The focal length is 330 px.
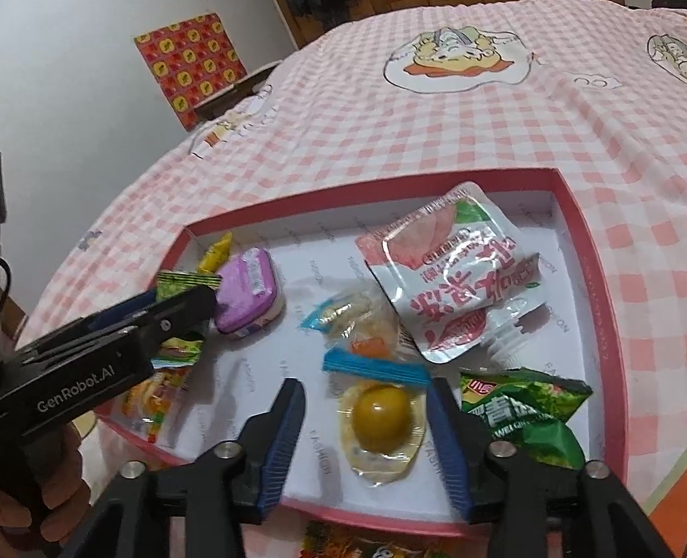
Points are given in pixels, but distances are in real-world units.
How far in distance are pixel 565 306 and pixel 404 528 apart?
0.399ft

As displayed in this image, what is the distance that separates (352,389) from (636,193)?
0.222 meters

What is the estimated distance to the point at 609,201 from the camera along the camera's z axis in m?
0.156

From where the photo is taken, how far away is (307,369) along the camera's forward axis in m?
0.165

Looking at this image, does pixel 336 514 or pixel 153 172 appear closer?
pixel 336 514

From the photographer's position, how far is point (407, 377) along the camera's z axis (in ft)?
0.421

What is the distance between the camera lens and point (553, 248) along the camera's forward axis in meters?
0.155

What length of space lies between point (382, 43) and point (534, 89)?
0.414m

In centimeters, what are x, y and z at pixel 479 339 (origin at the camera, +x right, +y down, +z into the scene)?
(5.7, 2.5, 12.8)

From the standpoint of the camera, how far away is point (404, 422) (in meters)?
0.120

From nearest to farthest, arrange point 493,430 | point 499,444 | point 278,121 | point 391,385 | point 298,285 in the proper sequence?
1. point 499,444
2. point 493,430
3. point 391,385
4. point 298,285
5. point 278,121

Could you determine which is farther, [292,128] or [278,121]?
[278,121]

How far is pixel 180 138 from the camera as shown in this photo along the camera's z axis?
5.832 ft

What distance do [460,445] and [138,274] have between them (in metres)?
0.375

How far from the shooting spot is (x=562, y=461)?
7.3cm

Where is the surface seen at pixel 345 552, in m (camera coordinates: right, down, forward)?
(-0.002, 0.103, 0.094)

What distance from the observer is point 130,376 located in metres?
0.098

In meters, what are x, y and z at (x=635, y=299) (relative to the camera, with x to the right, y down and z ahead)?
(0.143, 0.007, 0.116)

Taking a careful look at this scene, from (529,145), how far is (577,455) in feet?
0.846

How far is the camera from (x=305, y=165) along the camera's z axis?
13.57 inches

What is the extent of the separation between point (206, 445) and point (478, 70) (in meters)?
0.566

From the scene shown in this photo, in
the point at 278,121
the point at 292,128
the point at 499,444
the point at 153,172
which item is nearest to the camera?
the point at 499,444
